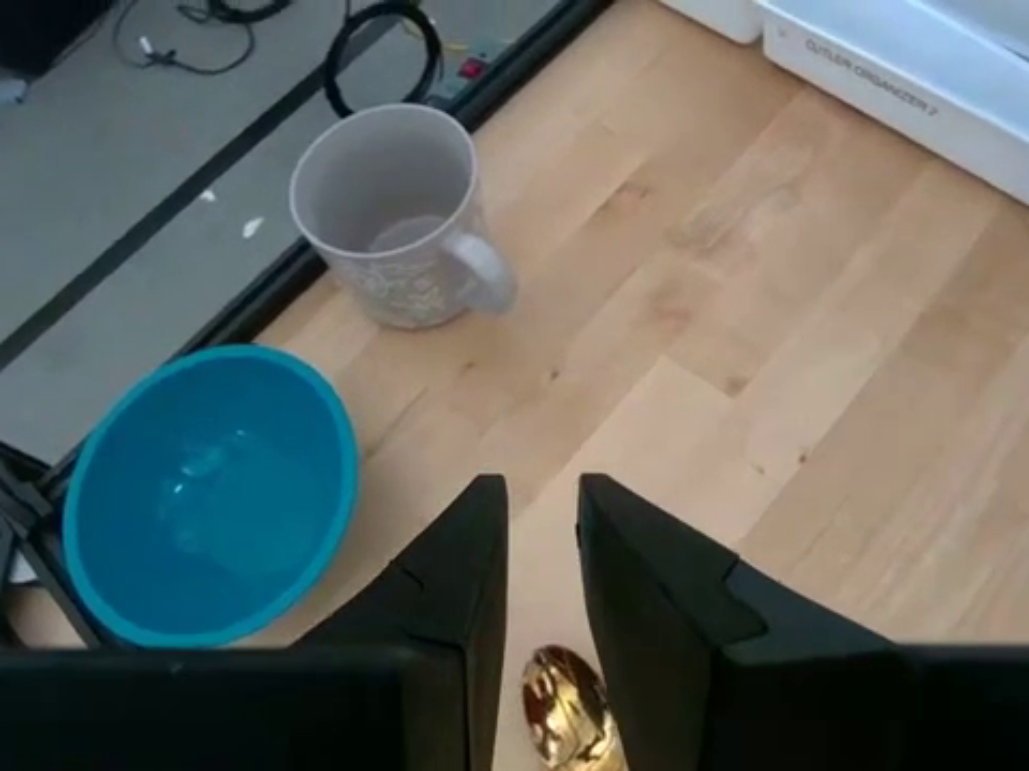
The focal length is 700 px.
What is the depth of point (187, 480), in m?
0.389
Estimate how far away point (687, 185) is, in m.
0.439
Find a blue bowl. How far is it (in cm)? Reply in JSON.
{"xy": [209, 506], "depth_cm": 39.0}
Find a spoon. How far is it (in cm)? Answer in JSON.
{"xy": [571, 724], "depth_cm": 30.6}
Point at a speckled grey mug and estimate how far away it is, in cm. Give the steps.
Position in the image: (386, 206)
Edges: (361, 111), (428, 326)
Size in the image = √((428 - 361)² + (326 - 111)²) = 225 px
Real size ≈ 12.5 cm
Distance from the camera = focal length · real size / size in the image = 700 · 12.5 / 225 = 38.9 cm
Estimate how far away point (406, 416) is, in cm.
40.9
